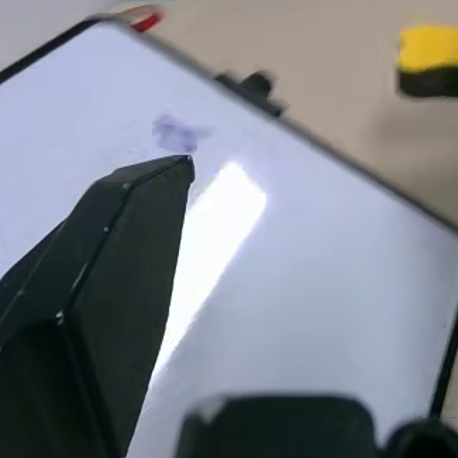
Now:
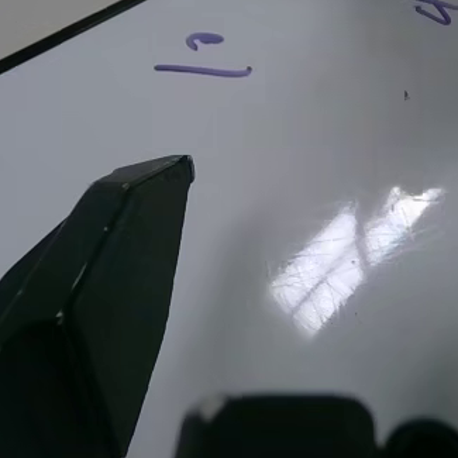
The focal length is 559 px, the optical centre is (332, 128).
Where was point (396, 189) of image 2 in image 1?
hidden
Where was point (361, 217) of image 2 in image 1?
hidden
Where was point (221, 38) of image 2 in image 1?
out of view
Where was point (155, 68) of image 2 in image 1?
out of view
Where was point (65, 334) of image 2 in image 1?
on the gripper
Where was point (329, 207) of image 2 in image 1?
hidden
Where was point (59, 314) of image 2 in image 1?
on the gripper
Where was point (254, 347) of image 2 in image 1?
out of view
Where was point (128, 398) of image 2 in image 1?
on the gripper
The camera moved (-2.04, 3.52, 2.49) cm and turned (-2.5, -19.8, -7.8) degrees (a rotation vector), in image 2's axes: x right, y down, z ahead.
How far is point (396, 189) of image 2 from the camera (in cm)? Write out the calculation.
Match in image 1: hidden, so can't triangulate
Depth by eye ≈ 16.3 cm
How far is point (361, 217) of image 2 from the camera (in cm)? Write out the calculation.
Match in image 1: hidden, so can't triangulate
Depth by eye ≈ 15.6 cm
